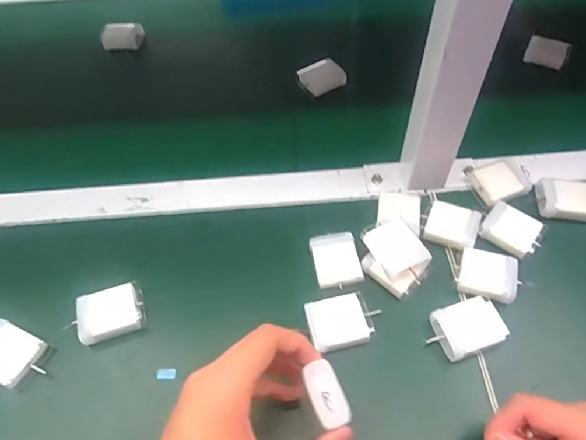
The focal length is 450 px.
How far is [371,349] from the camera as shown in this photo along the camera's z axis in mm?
366

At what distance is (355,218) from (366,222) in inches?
0.45

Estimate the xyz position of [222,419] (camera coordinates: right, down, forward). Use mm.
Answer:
(-38, 109, 246)

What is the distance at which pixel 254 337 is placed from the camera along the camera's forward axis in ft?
0.898

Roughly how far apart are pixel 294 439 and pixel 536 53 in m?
0.546

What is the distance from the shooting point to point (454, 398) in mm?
345

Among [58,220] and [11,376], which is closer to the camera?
[11,376]

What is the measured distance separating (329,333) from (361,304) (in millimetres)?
37

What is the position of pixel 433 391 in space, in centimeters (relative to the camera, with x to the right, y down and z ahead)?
(11.1, 13.6, 34.9)

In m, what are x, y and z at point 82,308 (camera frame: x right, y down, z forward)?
(-0.176, 0.074, 0.382)

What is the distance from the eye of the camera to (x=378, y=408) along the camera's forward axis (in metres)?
0.349

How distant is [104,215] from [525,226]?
0.413 meters

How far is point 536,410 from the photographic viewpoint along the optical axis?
10.82 inches

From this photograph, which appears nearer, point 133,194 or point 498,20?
point 498,20

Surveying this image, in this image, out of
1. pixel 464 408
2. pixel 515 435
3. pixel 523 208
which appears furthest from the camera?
pixel 523 208

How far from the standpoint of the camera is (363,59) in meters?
0.803

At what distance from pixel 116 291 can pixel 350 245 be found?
21.0 centimetres

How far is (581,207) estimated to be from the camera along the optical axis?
1.359 feet

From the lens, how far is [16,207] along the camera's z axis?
1.565 feet

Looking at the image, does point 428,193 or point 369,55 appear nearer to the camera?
point 428,193

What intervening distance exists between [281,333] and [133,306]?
0.169m

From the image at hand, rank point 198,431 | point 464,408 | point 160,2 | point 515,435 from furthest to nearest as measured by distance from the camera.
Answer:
1. point 160,2
2. point 464,408
3. point 515,435
4. point 198,431

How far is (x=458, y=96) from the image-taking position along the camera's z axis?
1.177 feet
